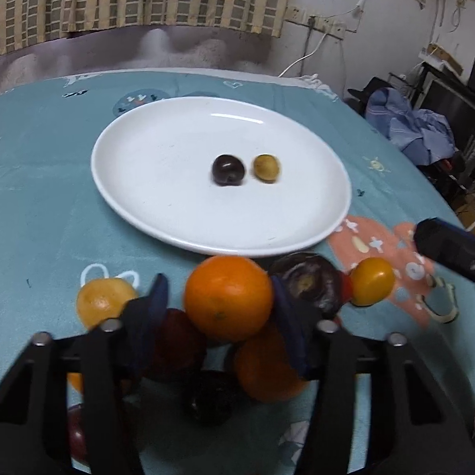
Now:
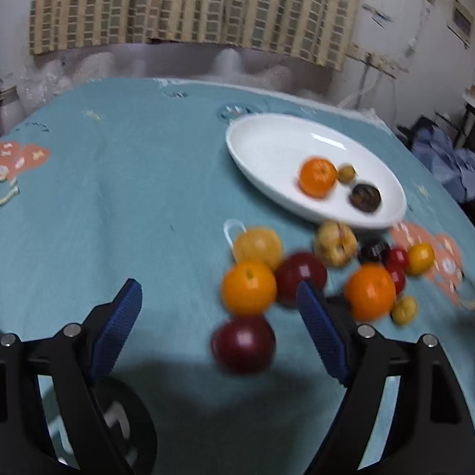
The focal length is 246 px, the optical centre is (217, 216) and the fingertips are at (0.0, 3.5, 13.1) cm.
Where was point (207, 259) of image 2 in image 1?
[56, 322]
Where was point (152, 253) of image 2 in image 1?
[7, 317]
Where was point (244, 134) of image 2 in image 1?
[121, 135]
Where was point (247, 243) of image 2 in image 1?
[83, 303]
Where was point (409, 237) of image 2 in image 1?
[356, 238]
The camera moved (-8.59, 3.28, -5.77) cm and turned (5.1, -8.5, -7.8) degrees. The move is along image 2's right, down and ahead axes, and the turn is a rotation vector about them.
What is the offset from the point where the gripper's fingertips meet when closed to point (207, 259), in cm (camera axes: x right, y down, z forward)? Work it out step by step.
Same point in image 1: (56, 322)
Lens distortion: too large to triangulate
Depth by eye ≈ 19.0 cm
Right of the camera = (x - centre x) * depth / focal length = (207 - 217) * 19.0 / 246 = -0.8 cm
Down from the camera = (y - centre y) * depth / focal length = (259 - 216) * 19.0 / 246 = 3.3 cm
From the fingertips = (right, down, depth) - fingertips = (-0.8, 3.3, 19.0) - (0.0, 3.5, 13.1) = (-0.8, -0.2, 5.9) cm
Between the fingers? no
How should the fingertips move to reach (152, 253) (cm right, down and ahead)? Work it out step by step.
Same point in image 1: (7, 317)
Lens distortion: too large to triangulate
Depth by eye ≈ 18.6 cm
Right of the camera ≈ -5.2 cm
Down from the camera ≈ 2.9 cm
From the fingertips = (right, down, depth) - fingertips = (-5.2, 2.9, 18.6) - (0.0, 3.5, 13.1) = (-5.2, -0.6, 5.5) cm
Between the fingers? no
